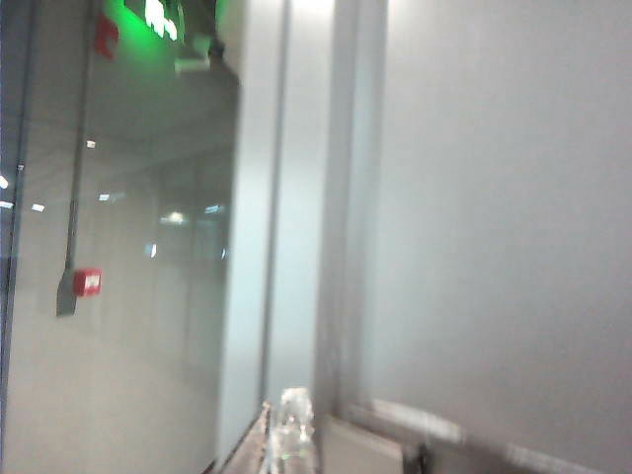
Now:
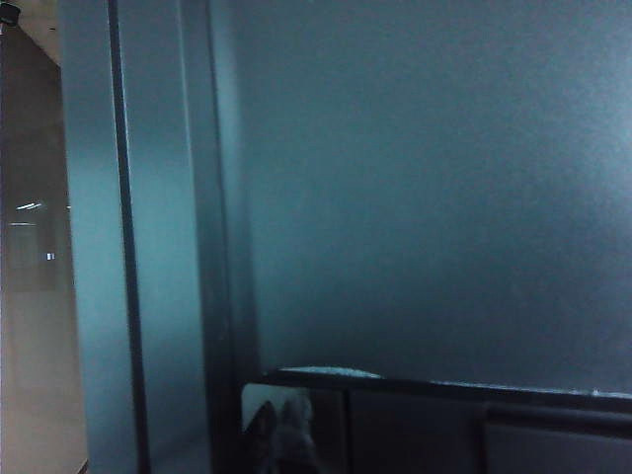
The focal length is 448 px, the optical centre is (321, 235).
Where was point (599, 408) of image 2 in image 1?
on the gripper
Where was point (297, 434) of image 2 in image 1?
on the gripper
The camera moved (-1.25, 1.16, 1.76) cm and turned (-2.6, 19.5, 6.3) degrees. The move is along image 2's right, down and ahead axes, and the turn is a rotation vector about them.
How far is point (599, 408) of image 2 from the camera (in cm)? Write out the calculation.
In image 1: it moves with the camera, so can't triangulate
Depth by eye ≈ 8.1 cm
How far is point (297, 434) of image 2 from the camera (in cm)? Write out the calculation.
In image 1: it moves with the camera, so can't triangulate
Depth by eye ≈ 8.3 cm
